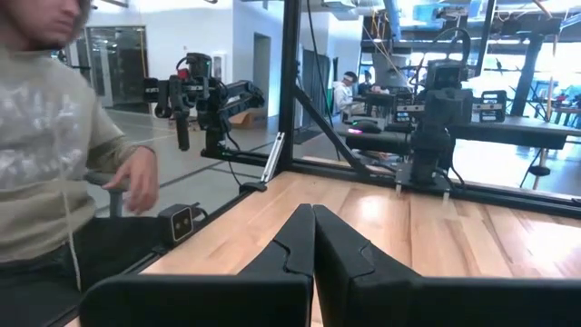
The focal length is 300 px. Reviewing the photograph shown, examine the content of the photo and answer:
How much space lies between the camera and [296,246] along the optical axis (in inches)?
2.81

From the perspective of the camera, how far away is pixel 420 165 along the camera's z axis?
715 mm

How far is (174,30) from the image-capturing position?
14.676 feet

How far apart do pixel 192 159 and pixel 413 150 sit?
10.708 ft

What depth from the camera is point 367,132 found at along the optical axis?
3.716 feet

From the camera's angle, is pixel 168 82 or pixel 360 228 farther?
pixel 168 82

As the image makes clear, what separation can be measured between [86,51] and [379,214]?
206.46 inches

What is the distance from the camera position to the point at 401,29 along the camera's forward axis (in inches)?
140.77

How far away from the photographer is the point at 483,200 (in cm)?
68.4

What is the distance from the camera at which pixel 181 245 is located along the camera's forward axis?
1.481 ft

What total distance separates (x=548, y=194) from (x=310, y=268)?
2.958 ft

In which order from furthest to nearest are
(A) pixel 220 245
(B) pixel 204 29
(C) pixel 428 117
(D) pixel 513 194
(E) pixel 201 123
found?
(B) pixel 204 29, (E) pixel 201 123, (D) pixel 513 194, (C) pixel 428 117, (A) pixel 220 245

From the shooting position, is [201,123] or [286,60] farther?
[201,123]

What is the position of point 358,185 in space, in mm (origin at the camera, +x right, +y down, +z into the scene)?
(178, 52, 756)

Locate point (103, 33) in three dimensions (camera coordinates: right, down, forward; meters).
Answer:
(-2.752, -1.961, 4.338)

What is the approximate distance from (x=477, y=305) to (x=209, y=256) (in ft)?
1.42

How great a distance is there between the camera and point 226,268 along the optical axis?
40.3 cm
